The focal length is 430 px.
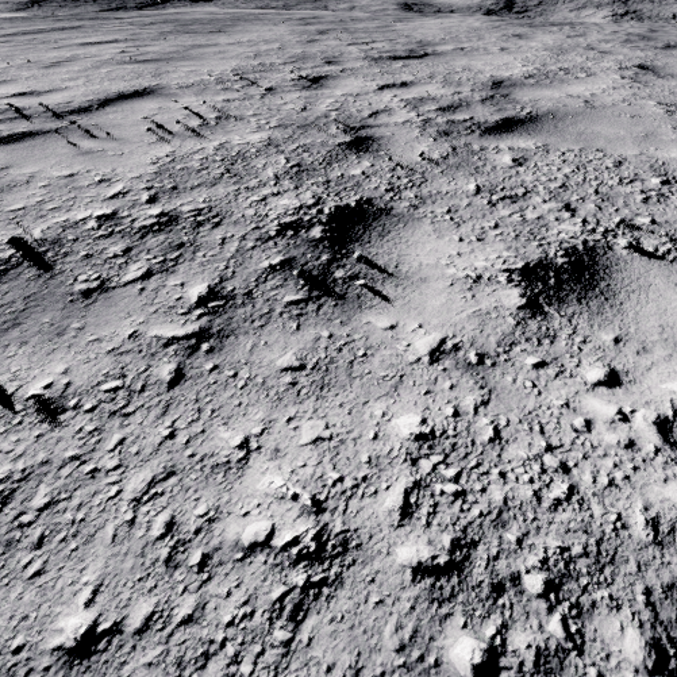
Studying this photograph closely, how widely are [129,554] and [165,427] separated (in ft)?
1.19

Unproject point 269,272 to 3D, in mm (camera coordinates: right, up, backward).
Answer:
(-309, 295, -1907)

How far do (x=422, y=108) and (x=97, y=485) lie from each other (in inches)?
164

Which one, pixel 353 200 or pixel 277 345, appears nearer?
pixel 277 345

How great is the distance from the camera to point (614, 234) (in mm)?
2141

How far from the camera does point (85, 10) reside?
2606 inches

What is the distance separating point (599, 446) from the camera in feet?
3.97

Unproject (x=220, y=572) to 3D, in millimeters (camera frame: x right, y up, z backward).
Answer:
(-262, -518, -956)

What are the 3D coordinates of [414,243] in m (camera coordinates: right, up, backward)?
(0.36, 0.46, -2.09)

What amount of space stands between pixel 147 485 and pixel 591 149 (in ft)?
11.5

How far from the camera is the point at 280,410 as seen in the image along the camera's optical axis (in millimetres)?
1307

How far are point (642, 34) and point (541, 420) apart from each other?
10.7 m

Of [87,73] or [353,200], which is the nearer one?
[353,200]

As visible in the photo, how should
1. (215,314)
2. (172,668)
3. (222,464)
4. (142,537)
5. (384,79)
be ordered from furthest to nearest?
(384,79)
(215,314)
(222,464)
(142,537)
(172,668)

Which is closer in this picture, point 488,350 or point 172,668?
point 172,668

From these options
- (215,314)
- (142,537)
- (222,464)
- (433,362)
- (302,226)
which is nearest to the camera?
(142,537)

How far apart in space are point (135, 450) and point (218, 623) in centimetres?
52

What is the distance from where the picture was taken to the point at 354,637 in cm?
87

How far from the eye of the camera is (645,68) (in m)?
5.55

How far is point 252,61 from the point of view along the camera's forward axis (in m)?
6.48

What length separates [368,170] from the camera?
2.82 m

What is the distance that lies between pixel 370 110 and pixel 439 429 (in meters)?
3.70

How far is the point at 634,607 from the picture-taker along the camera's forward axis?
0.91 meters
